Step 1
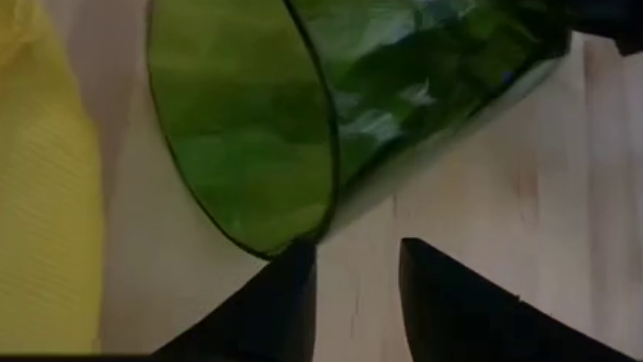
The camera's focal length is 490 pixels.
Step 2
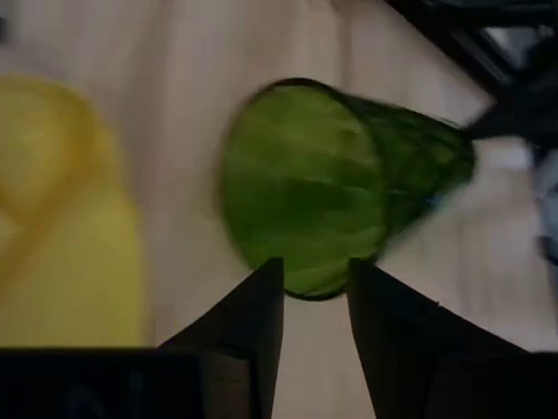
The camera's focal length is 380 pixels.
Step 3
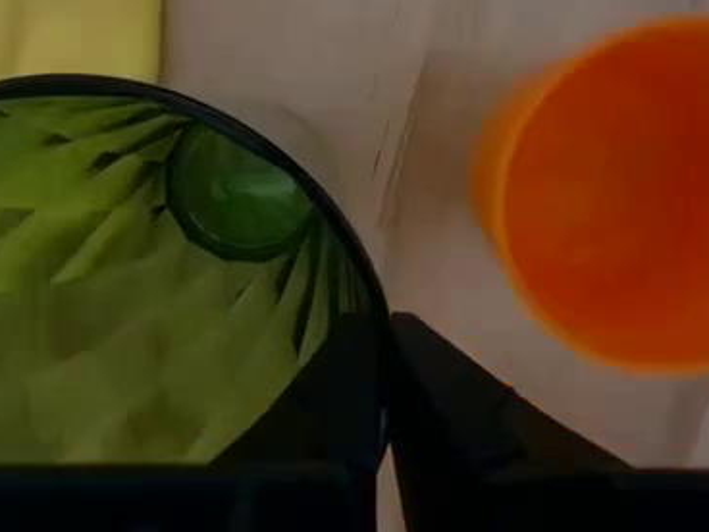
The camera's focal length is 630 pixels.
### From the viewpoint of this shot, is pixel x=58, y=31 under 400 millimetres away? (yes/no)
Yes.

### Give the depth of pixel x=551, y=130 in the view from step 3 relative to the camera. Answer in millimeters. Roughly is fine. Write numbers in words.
Two hundred twenty-three millimetres.

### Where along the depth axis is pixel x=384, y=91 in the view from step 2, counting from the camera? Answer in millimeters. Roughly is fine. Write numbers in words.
Three hundred fifteen millimetres.

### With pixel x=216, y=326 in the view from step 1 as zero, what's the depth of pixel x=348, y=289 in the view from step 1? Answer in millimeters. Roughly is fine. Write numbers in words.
One hundred twenty-eight millimetres.

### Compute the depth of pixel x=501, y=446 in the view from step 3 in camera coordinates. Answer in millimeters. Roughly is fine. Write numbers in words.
Sixty-four millimetres.

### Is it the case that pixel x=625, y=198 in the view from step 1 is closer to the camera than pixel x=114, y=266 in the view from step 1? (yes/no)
No.

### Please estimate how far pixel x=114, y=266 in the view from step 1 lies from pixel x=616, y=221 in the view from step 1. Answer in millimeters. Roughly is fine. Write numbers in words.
Two hundred seventy-nine millimetres.

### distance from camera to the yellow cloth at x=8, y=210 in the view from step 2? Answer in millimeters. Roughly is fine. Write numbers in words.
One hundred three millimetres.

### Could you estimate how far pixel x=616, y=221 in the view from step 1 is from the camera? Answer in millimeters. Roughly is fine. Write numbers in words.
Two hundred ninety-three millimetres.

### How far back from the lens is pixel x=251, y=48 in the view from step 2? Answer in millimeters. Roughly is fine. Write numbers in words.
Two hundred thirty-seven millimetres.

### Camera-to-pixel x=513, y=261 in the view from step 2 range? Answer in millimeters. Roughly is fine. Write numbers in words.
Three hundred sixty-nine millimetres.

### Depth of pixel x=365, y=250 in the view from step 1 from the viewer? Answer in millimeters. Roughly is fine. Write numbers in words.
Two hundred three millimetres.

